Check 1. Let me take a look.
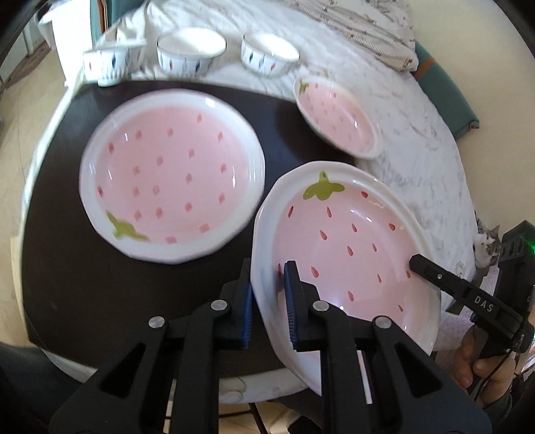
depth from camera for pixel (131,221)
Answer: 6.1 inches.
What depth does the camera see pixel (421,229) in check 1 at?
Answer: 7.2 inches.
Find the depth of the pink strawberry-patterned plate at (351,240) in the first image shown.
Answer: 7.0 inches.
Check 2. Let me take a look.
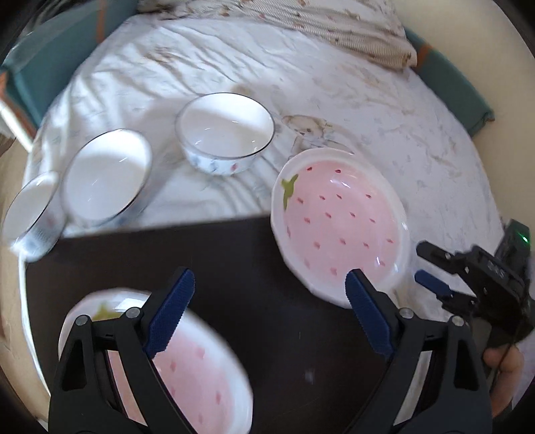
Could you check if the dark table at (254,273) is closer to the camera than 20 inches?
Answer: Yes.
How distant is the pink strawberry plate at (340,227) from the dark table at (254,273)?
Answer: 4.7 inches.
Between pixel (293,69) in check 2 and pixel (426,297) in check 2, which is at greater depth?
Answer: Pixel (293,69) in check 2.
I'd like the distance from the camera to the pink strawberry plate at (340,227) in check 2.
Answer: 9.6 inches.
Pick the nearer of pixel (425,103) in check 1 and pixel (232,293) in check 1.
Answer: Pixel (232,293) in check 1.
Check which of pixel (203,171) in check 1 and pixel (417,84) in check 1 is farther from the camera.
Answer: Pixel (417,84) in check 1.
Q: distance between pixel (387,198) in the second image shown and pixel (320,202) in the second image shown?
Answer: 4.5 inches.
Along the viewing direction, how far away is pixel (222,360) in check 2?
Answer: 5.2 inches.
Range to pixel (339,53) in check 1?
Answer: 18.3 inches.
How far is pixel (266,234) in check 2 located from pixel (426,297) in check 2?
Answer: 10.0 inches.
